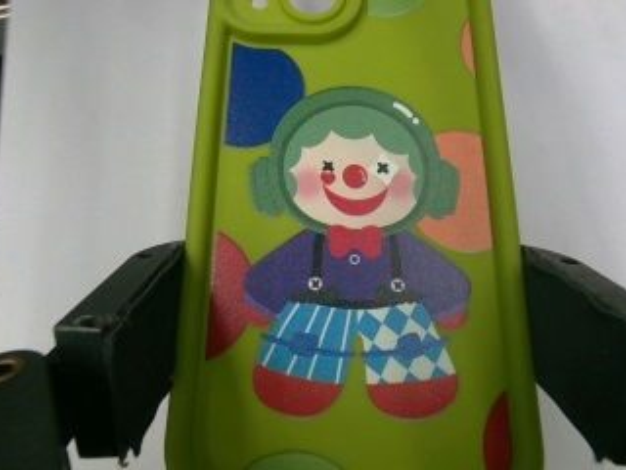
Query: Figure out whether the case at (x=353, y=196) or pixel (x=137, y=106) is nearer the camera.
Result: case at (x=353, y=196)
